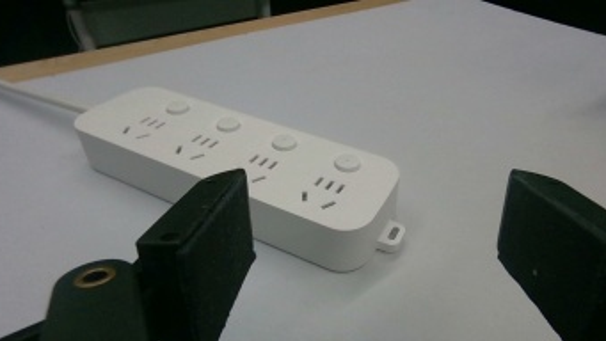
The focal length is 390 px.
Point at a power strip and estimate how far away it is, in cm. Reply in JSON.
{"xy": [162, 139], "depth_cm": 23.0}
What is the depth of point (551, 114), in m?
0.356
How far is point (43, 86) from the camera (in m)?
0.337
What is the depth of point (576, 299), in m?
0.082
